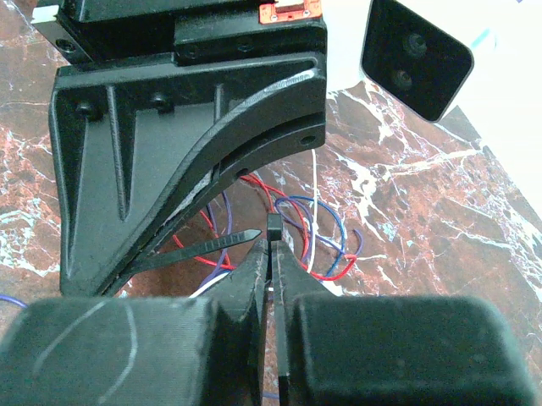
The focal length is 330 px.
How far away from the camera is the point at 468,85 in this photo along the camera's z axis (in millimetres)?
118

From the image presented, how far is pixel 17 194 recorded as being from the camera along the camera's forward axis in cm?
18.3

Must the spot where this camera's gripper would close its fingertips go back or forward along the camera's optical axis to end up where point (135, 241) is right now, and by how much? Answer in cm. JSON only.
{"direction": "back", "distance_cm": 3.2}

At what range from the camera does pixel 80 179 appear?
4.97 inches

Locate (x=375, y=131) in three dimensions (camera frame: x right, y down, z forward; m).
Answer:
(0.117, -0.085, 0.379)

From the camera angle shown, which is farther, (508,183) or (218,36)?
(508,183)

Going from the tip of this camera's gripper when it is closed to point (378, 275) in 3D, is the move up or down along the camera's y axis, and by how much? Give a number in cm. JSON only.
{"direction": "down", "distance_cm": 3.8}

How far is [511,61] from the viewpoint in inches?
19.33

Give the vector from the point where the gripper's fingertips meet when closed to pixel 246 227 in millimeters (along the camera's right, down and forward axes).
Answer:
(-13, -2, 87)

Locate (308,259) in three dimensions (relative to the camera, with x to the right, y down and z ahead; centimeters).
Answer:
(2.6, 4.0, 24.4)

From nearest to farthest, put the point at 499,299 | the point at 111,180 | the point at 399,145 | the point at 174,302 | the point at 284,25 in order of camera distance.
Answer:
the point at 174,302
the point at 284,25
the point at 111,180
the point at 499,299
the point at 399,145

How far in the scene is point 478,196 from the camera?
39.8cm

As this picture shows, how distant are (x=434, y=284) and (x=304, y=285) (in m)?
0.240

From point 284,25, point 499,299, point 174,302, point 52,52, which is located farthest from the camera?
point 499,299

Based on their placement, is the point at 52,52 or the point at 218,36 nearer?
the point at 218,36

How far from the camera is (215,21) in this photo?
10.8cm

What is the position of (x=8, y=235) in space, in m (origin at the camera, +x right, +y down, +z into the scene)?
(-0.138, 0.016, 0.171)

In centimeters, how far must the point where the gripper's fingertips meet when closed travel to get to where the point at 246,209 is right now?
9.7

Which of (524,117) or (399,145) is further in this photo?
(524,117)

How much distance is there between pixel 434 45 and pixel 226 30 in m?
0.069

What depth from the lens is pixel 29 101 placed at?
216 millimetres

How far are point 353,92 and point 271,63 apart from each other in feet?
1.064

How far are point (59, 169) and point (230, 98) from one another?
67 millimetres

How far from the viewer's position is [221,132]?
113 mm

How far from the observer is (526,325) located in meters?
0.308

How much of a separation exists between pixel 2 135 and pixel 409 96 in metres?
0.226

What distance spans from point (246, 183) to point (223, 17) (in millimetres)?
156
